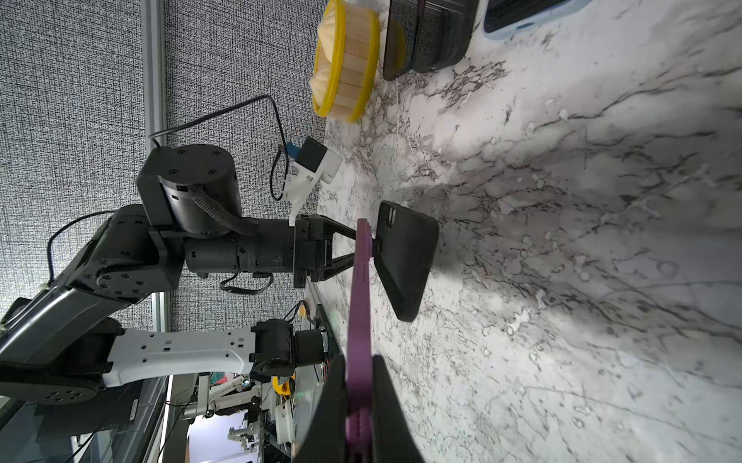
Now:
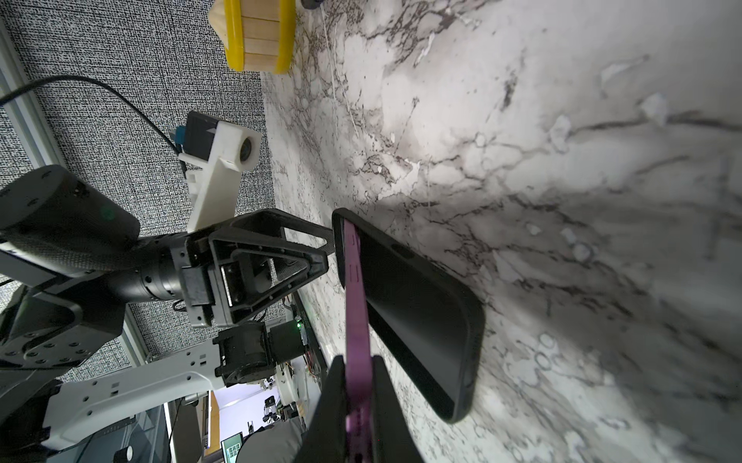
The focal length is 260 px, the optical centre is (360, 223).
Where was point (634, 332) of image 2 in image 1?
[563, 214]
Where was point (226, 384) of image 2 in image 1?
[251, 372]
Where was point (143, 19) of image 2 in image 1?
[252, 79]
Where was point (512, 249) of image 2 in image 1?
[508, 194]
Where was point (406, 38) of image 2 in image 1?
[454, 94]
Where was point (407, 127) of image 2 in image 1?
[450, 142]
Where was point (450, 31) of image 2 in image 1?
[480, 90]
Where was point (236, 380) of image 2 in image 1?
[261, 371]
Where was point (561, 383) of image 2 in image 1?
[533, 262]
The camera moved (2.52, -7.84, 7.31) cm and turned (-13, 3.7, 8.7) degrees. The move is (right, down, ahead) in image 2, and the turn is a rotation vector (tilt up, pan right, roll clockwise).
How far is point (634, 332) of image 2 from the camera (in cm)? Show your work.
Match in image 1: (563, 214)
Lens distortion: small
Without the rotation = (563, 214) rotated by (13, -3.7, -8.7) degrees = (538, 126)
Disparity in y = 126 − 332 = -206 px
Pixels from centre = 126 − 223 = -97 px
Depth = (focal length × move down − pixels from centre × move ahead) / disparity = (260 × (-7.84) − (-97) × 7.31) / (-206) = (-2038.4 − (-709.07)) / (-206) = -1329.33 / (-206) = 6.5 cm
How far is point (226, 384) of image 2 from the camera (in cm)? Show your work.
Match in image 1: (251, 372)
Lens distortion: small, but non-square pixels can throw off triangulation
Estimated depth ≈ 41.9 cm
